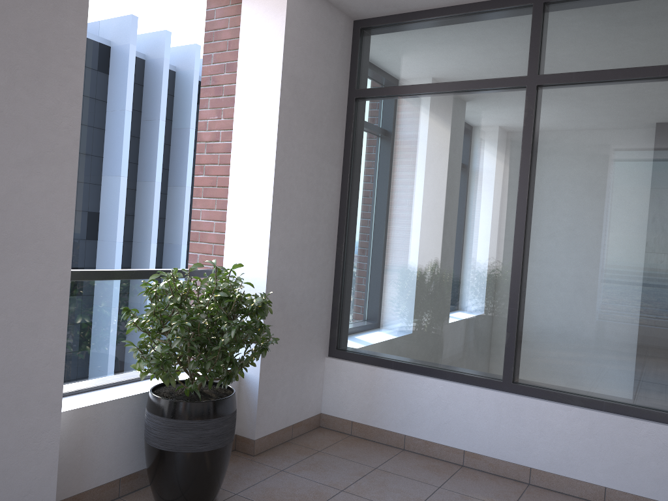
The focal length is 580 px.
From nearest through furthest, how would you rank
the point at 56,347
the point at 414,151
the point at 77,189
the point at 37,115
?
the point at 37,115 < the point at 56,347 < the point at 414,151 < the point at 77,189

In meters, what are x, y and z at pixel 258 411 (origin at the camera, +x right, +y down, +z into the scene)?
(-0.46, 0.97, 3.49)

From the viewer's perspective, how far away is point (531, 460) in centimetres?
338

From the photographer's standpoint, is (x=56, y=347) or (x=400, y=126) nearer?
(x=56, y=347)

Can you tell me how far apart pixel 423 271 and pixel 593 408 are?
1.28 m

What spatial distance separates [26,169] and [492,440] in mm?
2886

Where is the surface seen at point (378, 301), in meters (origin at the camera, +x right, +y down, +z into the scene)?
(0.31, 0.35, 3.98)

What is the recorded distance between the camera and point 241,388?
355 cm

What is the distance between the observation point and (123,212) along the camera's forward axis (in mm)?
59885

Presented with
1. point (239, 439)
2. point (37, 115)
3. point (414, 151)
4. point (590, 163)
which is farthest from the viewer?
point (414, 151)

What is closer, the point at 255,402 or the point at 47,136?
the point at 47,136

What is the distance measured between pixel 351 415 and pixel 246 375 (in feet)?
2.93

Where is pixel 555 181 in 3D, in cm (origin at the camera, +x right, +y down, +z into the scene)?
(130, -41, 340)

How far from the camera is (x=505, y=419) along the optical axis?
136 inches

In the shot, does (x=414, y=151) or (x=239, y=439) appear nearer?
(x=239, y=439)

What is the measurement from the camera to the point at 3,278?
2.12 metres

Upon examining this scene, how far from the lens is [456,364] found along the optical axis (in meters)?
3.69

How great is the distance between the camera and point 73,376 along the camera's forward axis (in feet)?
9.15

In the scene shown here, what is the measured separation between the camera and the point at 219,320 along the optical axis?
8.81 feet

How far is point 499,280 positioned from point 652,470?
129 cm

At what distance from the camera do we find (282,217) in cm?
356

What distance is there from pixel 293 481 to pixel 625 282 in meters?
2.14

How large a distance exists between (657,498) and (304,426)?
211 centimetres
